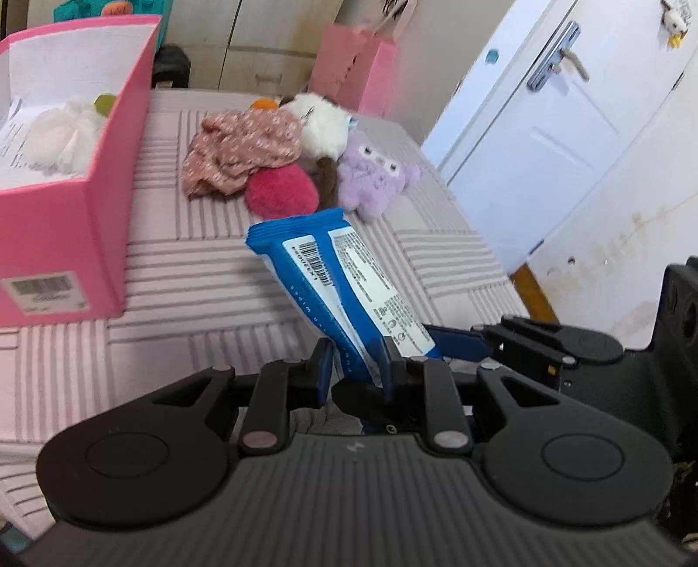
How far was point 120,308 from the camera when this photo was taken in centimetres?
15.7

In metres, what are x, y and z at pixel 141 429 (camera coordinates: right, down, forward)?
(-0.046, 0.035, 0.053)

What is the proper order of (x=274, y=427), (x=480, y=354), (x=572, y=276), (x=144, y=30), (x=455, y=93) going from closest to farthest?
1. (x=274, y=427)
2. (x=480, y=354)
3. (x=144, y=30)
4. (x=455, y=93)
5. (x=572, y=276)

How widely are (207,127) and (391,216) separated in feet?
0.66

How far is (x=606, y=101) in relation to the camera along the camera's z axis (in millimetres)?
670

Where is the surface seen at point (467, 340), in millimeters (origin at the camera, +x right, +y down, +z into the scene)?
(68, 42, 181)

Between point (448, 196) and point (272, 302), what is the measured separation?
29.4 cm

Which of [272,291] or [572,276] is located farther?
[572,276]

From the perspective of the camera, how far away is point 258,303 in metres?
0.21

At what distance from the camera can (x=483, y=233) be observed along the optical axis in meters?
1.10

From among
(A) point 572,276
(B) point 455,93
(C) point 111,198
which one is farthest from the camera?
(A) point 572,276

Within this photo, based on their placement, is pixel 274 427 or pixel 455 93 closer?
pixel 274 427

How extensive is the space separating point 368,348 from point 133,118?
0.23 meters

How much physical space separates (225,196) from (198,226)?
41 mm

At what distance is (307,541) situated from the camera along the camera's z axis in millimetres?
34

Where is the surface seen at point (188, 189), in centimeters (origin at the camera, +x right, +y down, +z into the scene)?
(-12.7, -6.2, 22.4)

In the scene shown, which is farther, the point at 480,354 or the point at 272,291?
the point at 272,291

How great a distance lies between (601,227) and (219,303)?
1.49m

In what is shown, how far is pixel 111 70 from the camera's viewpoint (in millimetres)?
229

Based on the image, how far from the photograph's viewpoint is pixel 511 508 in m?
0.04

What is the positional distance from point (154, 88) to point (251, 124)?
66.8cm

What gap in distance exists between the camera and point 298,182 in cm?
25.6

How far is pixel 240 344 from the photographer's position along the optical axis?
0.625 ft
